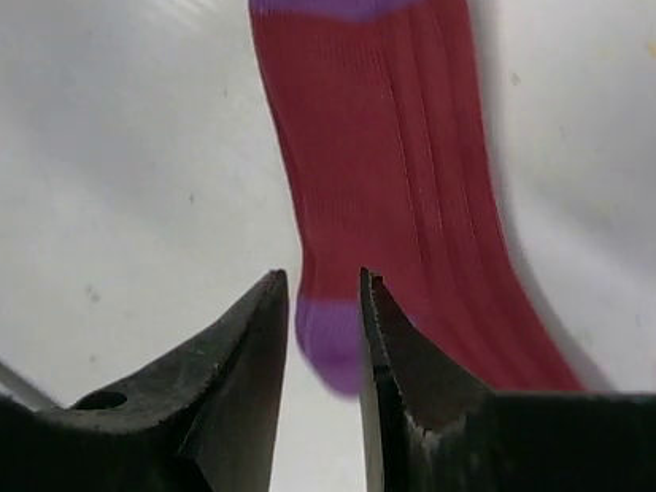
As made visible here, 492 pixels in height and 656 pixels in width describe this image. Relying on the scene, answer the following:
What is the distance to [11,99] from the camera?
27.9cm

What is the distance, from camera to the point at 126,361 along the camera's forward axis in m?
0.323

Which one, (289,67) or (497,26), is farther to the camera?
(289,67)

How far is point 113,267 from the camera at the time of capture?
299 mm

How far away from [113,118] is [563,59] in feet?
0.596

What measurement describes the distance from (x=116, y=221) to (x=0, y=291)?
0.310 feet

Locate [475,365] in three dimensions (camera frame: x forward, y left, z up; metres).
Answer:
(0.254, -0.060, -0.048)

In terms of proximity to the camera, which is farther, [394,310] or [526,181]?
[526,181]

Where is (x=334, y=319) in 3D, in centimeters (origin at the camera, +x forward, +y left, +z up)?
(26.6, -0.3, -3.1)

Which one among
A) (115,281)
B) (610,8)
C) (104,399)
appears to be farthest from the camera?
(115,281)

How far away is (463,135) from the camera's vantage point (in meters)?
0.216

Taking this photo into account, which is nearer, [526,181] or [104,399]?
[104,399]

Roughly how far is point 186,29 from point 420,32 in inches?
3.64

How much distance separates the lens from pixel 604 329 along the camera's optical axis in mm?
233

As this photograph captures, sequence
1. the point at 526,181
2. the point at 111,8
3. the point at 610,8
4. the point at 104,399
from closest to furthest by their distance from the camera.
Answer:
the point at 104,399
the point at 610,8
the point at 526,181
the point at 111,8

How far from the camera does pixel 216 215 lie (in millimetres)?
268

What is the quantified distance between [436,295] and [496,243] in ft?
0.107

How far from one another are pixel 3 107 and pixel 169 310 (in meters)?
0.119

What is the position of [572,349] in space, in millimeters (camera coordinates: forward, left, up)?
(241, -95, -40)

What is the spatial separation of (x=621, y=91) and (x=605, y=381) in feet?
0.370

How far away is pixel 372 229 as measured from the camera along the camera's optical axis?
24.1cm

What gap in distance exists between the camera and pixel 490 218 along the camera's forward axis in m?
0.227

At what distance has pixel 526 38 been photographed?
0.200m
